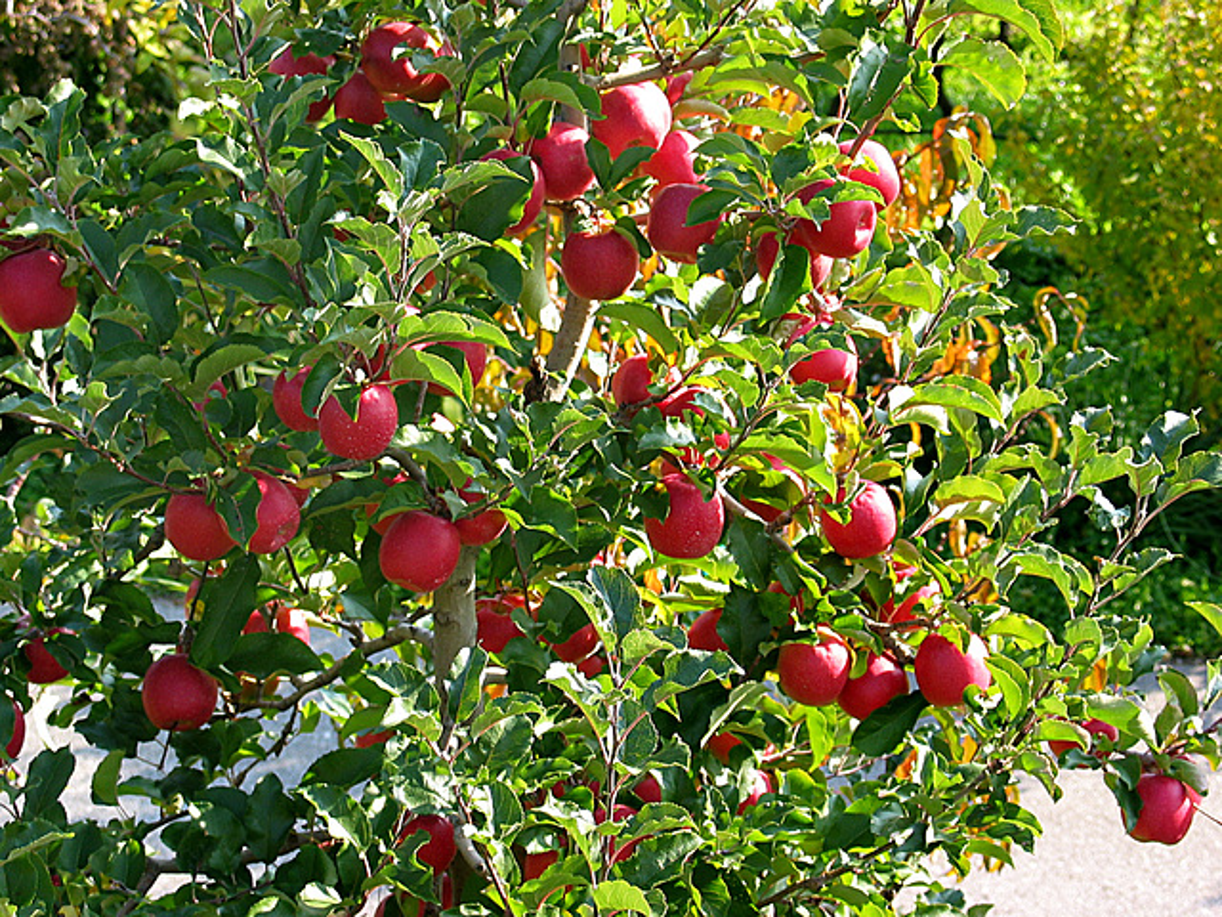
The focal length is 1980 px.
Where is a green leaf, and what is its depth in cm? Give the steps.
Pixel: (990, 67)
Endpoints: (951, 46), (1026, 90)
Apparent span = √((1026 − 951)² + (90 − 46)²) = 87 px
Actual span ≈ 7.9 cm
Depth = focal length × actual span ÷ apparent span = 1980 × 7.9 ÷ 87 = 179.8 cm
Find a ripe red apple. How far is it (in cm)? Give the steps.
Pixel: (401, 63)
Endpoints: (365, 37), (447, 88)
Apparent span = √((447 − 365)² + (88 − 37)²) = 97 px
Actual span ≈ 9.1 cm
Depth = focal length × actual span ÷ apparent span = 1980 × 9.1 ÷ 97 = 185.8 cm
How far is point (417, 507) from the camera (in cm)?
175.0
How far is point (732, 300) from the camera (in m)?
1.805
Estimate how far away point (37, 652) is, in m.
2.013
